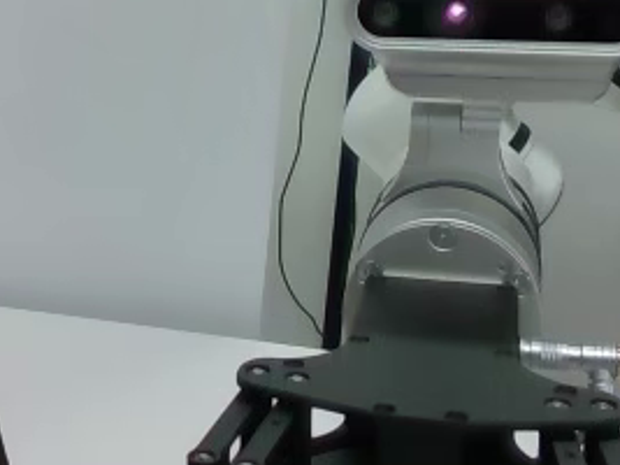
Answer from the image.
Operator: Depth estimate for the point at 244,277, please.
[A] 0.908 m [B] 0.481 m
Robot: [A]
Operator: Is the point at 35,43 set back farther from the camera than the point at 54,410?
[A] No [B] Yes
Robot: [B]
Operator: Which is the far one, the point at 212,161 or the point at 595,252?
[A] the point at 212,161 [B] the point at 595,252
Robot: [B]
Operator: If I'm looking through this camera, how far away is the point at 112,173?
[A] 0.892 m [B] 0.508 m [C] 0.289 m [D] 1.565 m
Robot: [A]
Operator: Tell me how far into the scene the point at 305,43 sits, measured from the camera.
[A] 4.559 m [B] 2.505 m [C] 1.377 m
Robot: [B]
